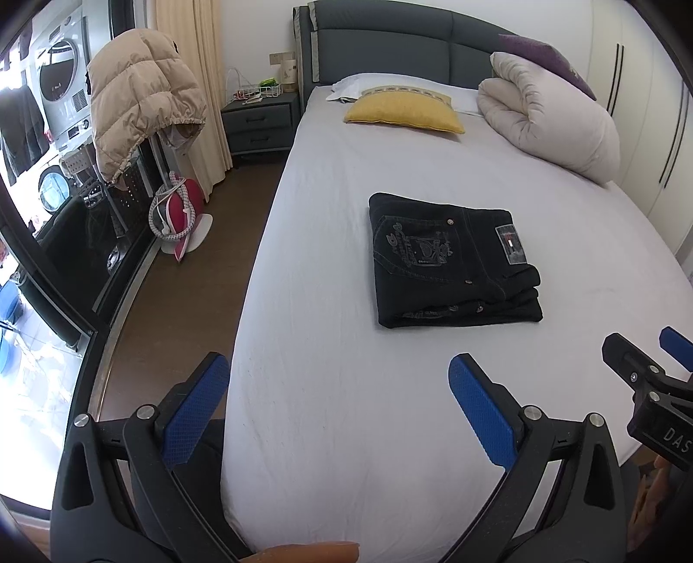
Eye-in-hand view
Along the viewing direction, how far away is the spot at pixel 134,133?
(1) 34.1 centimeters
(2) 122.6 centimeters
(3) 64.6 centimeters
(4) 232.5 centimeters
(3)
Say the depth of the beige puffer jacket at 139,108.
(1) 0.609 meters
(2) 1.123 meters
(1)
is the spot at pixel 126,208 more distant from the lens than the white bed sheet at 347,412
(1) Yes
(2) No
(1)
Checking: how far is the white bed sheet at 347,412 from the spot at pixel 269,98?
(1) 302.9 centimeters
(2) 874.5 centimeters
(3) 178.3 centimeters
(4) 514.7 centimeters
(3)
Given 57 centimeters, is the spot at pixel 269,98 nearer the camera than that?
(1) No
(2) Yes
(1)
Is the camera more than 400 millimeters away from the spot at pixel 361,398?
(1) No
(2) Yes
(1)
